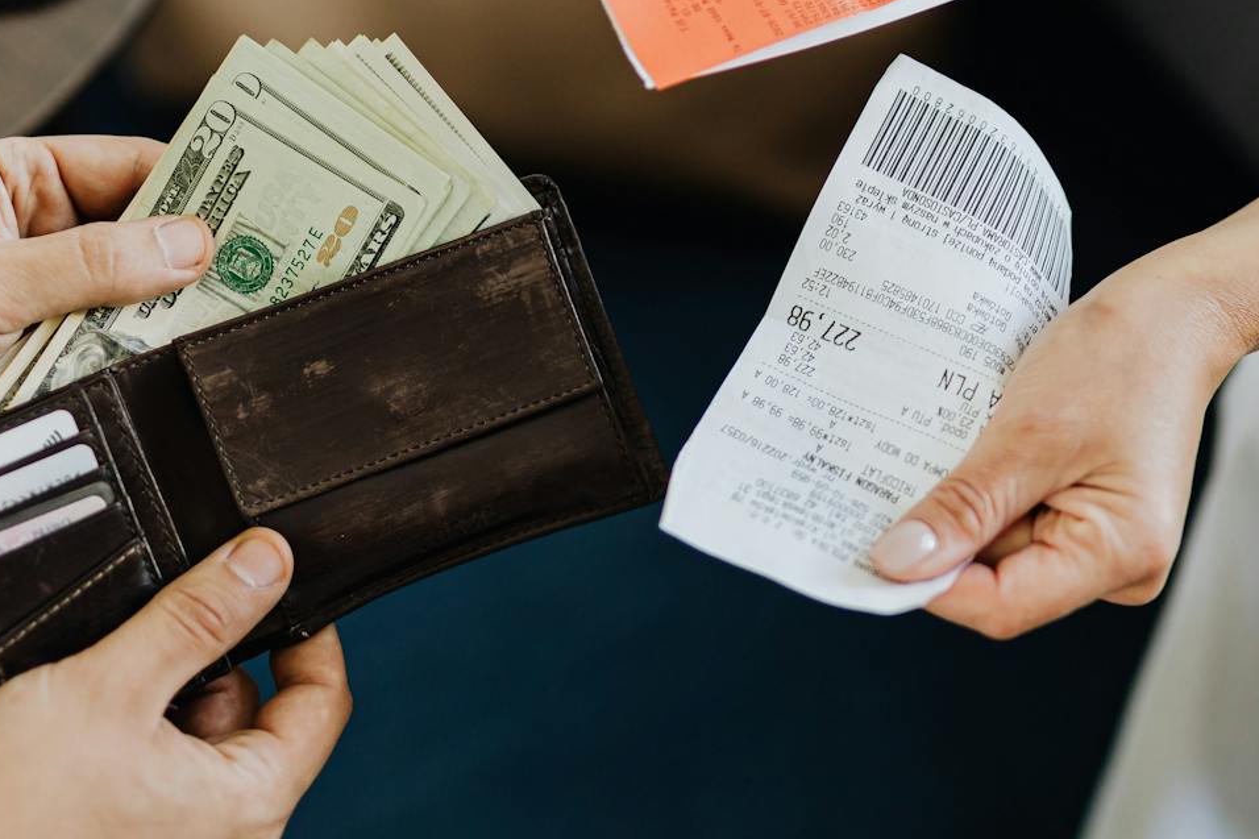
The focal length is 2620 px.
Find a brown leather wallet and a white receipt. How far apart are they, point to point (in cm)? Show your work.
Brown leather wallet: pixel (210, 459), depth ≈ 63.6 cm
White receipt: pixel (877, 345), depth ≈ 65.1 cm
Difference across the image ≈ 16.6 cm
Depth difference = 65.1 − 63.6 = 1.5 cm
Total distance = √(difference across the image² + depth difference²) = √(16.6² + 1.5²) = 16.7 cm
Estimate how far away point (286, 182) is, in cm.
65.3
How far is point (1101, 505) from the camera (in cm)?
64.0
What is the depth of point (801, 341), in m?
0.648
